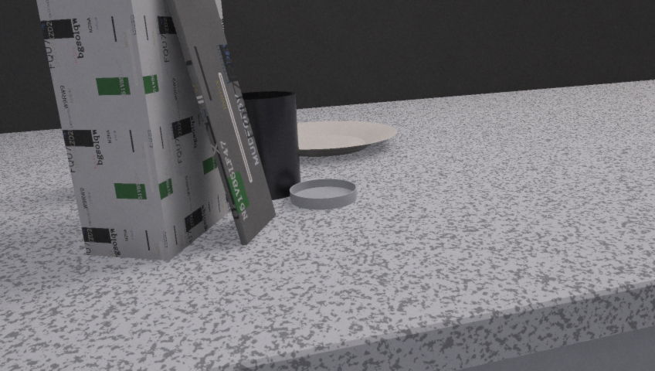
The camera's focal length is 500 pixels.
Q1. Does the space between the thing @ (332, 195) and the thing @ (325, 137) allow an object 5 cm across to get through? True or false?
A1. True.

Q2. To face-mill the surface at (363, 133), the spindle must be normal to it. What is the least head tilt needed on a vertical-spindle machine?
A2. Around 21 deg.

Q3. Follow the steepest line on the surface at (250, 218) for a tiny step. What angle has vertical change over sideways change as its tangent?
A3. Around 78 deg.

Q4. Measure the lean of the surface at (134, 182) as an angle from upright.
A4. Around 0 deg.

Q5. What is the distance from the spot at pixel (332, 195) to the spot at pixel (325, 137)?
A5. Around 26 cm.

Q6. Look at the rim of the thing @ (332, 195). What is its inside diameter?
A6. Around 6 cm.

